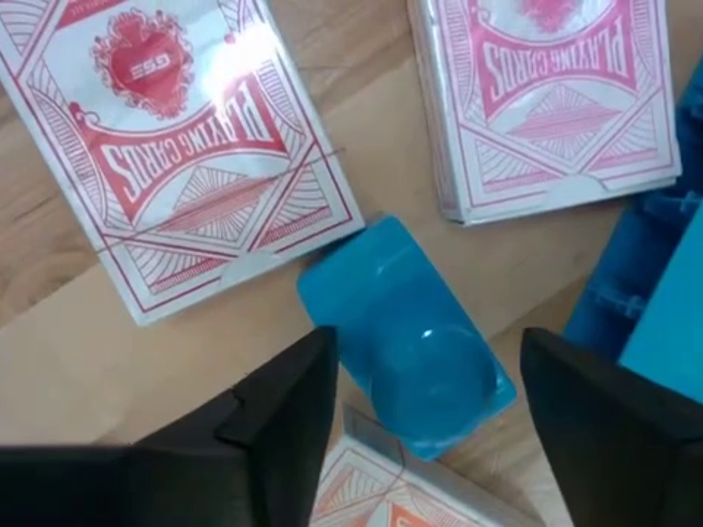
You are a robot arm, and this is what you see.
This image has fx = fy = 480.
Kindly provide the distance between the spot at (188, 359) and the small blue brick near (410, 356). (in centimeters)

Around 8.4 cm

Depth estimate for the small blue brick near (410, 356), please. (in centimeters)

Around 9.7 cm

Which object lies further away from the lens, the spot at (369, 136) or the spot at (321, 447)?

The spot at (369, 136)

how far the spot at (242, 429) from the spot at (497, 76)
(in centimeters)

Around 10.8 cm

Distance between the spot at (321, 447) and the spot at (634, 27) please
(in centimeters)

Around 13.4 cm

Is the spot at (634, 27) or the spot at (188, 359) the nearer one?

The spot at (634, 27)

What's the depth of the spot at (71, 191) in this frame (centimeters)?

Around 12.4 cm

I'm wondering how far the spot at (71, 191) is from the spot at (369, 136). (in centimeters)

Around 8.0 cm

